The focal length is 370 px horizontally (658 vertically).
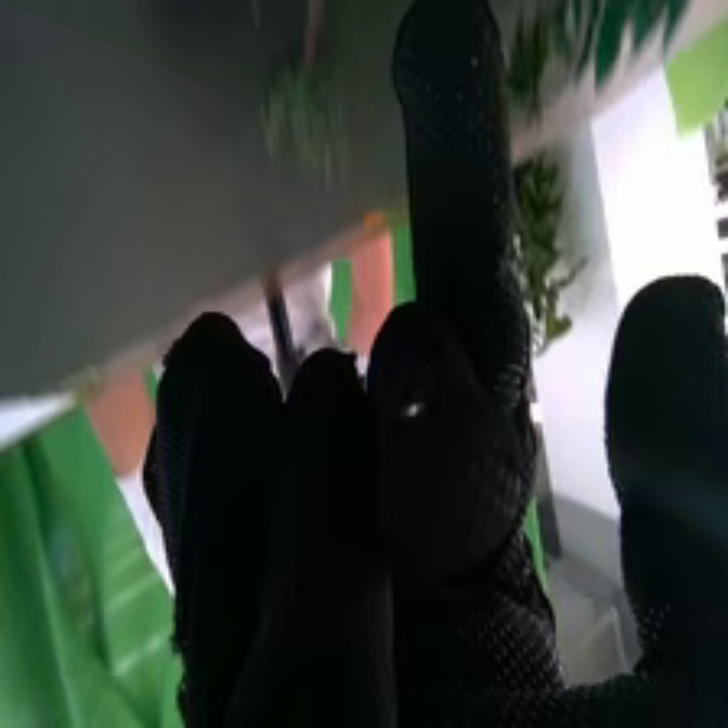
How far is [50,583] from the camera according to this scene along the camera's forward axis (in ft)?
3.68

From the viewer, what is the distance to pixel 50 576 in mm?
1122

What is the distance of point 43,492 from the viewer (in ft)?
3.65

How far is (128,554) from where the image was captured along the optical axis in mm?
1229
